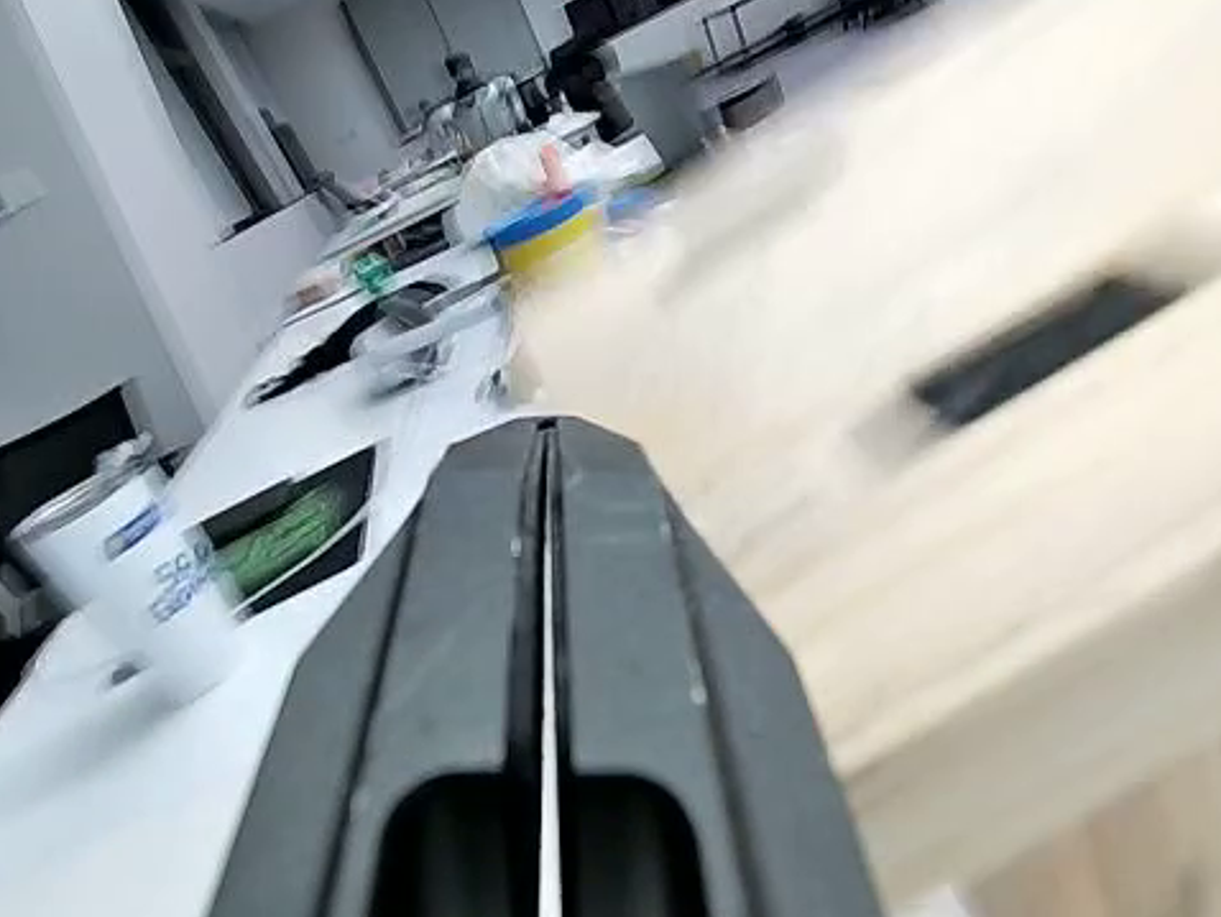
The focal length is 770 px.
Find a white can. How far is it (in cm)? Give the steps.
Pixel: (103, 542)
Edges: (74, 491), (218, 683)
Apparent size = sqrt((218 - 74)^2 + (683 - 491)^2) = 240 px
Real size: about 17.5 cm
Depth = focal length * real size / apparent size = 770 * 17.5 / 240 = 56.1 cm
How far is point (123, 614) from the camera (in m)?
0.55
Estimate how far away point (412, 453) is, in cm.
81.8
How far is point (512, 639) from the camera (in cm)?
6.2
